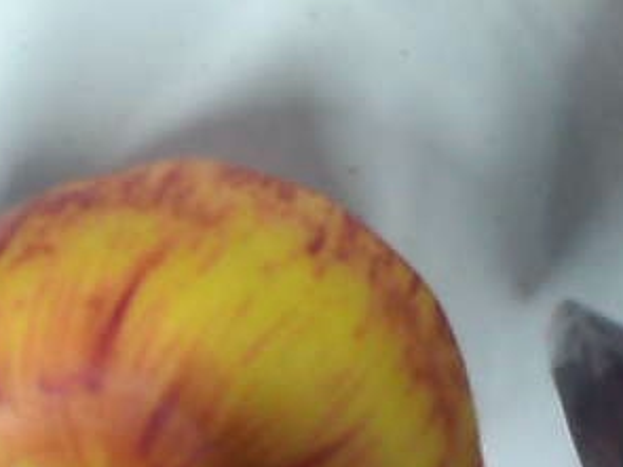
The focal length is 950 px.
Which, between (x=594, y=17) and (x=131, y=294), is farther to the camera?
(x=594, y=17)

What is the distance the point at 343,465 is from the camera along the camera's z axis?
0.256ft

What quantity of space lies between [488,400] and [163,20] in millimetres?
74

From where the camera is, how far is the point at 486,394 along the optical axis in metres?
0.146

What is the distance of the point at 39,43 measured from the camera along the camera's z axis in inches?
5.38

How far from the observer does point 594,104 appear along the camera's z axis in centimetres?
13.3

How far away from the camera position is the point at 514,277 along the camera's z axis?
0.142 meters

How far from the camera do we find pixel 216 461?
7.6cm

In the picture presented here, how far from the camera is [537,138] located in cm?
13.6

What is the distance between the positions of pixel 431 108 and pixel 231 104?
29 mm

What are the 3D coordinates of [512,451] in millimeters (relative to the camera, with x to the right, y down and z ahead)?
(29, 32, 147)

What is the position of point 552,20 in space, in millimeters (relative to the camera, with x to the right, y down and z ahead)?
(32, -29, 130)

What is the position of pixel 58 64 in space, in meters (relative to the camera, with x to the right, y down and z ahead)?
(-0.038, -0.025, 0.137)

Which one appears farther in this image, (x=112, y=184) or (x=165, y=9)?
(x=165, y=9)

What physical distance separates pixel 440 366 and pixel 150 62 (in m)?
0.072

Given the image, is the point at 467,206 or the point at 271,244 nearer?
the point at 271,244

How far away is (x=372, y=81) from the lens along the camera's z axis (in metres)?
0.136

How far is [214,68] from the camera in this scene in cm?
13.8

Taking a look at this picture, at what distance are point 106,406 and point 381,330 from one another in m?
0.023

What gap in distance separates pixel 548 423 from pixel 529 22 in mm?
59

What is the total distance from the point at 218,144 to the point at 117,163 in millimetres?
15
